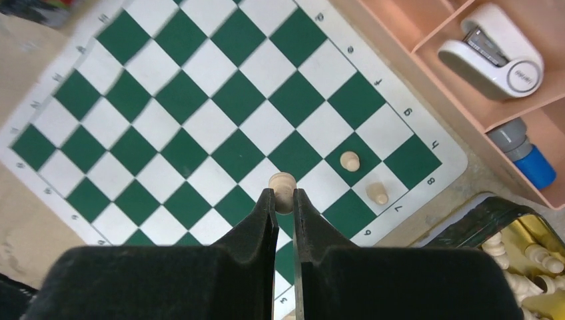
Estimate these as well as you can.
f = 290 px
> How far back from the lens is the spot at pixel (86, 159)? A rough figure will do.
Looks like 11 inches.
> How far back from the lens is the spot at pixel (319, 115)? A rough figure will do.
Looks like 10 inches.
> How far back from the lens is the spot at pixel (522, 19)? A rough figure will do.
Looks like 7 inches.
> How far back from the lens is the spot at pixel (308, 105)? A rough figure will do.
Looks like 10 inches.
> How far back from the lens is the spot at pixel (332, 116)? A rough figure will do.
Looks like 10 inches.
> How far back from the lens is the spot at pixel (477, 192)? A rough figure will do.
Looks like 10 inches.
